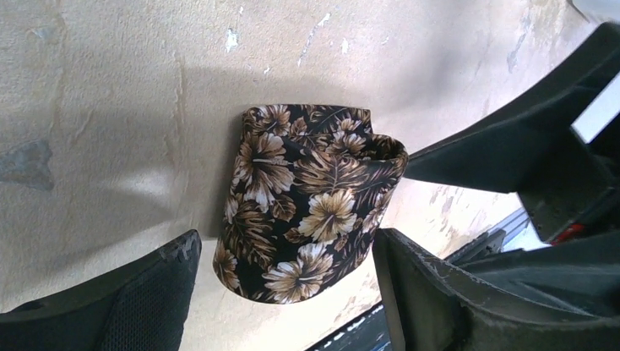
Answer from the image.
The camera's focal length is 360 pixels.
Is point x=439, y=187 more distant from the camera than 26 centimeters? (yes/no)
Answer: Yes.
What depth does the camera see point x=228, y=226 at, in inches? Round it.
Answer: Looks like 6 inches.
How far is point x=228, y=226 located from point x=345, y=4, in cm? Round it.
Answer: Approximately 12 centimeters.
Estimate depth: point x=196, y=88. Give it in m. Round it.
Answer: The depth is 0.14 meters.
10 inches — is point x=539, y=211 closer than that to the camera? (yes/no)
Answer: Yes.
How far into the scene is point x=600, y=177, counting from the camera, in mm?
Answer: I'd say 169 millimeters.
